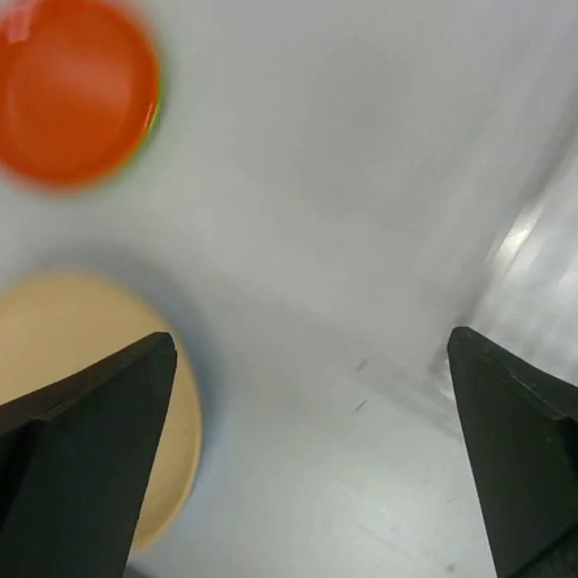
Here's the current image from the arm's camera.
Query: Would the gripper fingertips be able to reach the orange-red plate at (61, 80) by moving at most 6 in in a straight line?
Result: Nope.
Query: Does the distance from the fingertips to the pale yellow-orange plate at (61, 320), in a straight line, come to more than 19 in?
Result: Nope.
